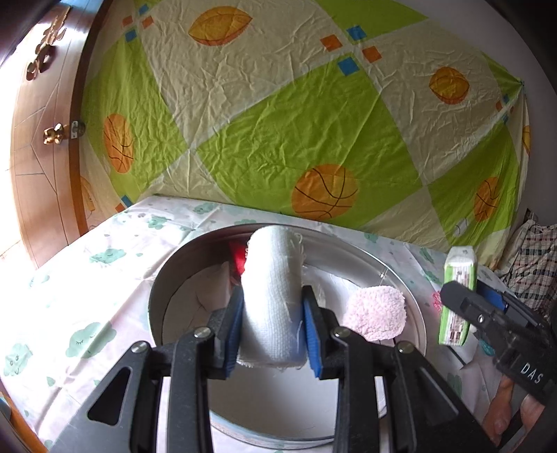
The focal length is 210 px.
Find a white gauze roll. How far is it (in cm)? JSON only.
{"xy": [273, 337], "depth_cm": 8.8}
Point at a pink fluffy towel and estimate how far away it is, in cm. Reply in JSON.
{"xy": [376, 313], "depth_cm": 18.9}
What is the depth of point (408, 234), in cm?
50.3
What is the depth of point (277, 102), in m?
0.364
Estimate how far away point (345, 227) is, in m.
0.507
